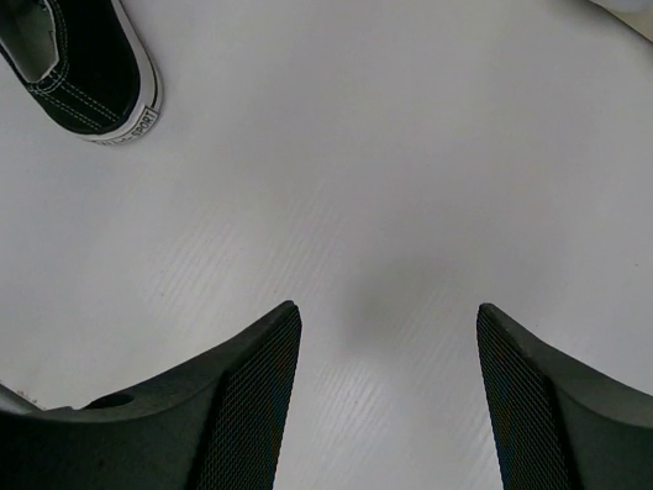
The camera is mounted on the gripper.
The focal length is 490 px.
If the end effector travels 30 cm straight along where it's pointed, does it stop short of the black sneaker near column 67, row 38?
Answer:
No
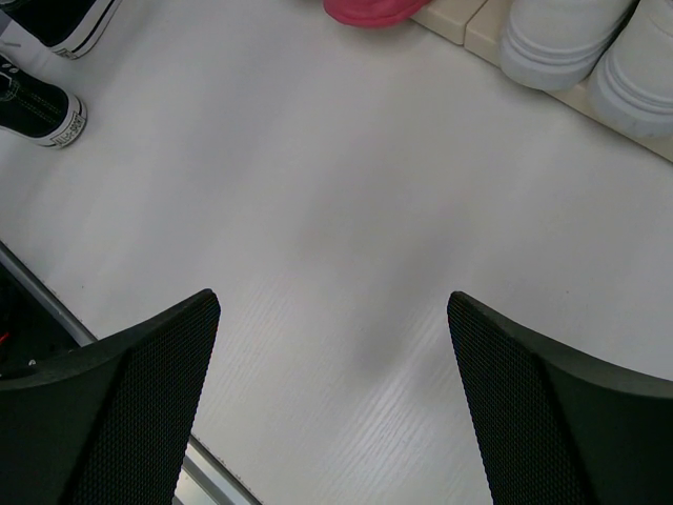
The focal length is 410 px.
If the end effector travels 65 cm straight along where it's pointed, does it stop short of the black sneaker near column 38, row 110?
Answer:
No
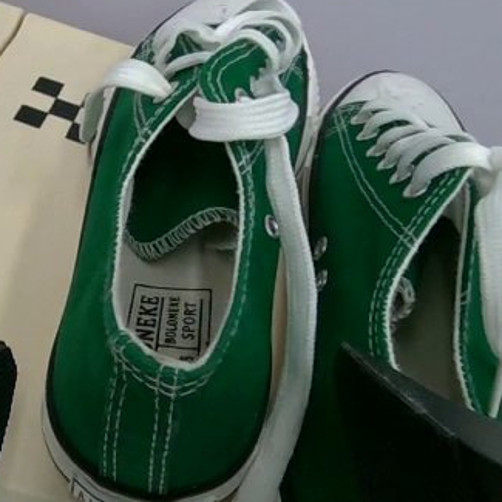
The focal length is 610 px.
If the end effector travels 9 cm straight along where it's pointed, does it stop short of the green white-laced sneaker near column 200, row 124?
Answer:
No
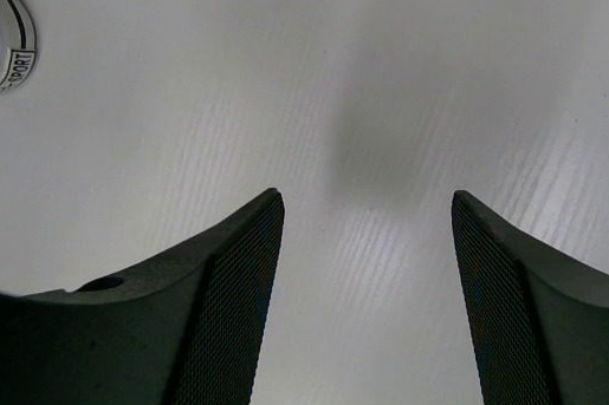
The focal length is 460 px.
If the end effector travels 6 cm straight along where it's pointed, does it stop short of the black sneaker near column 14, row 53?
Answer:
Yes
